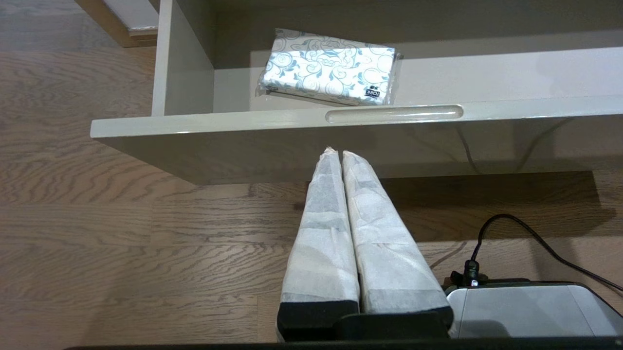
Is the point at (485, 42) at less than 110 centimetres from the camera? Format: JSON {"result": true}
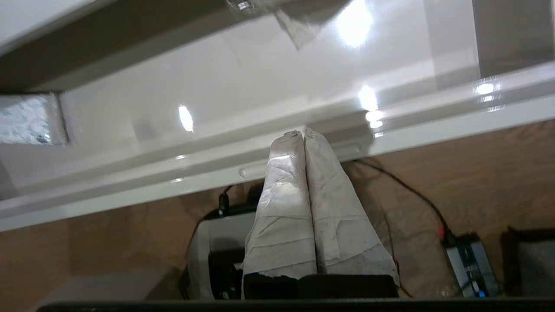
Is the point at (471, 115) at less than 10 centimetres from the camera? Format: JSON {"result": false}
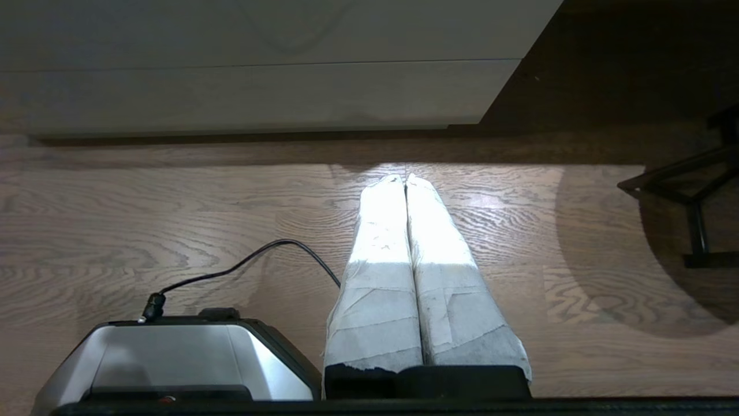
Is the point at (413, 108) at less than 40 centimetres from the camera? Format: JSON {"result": false}
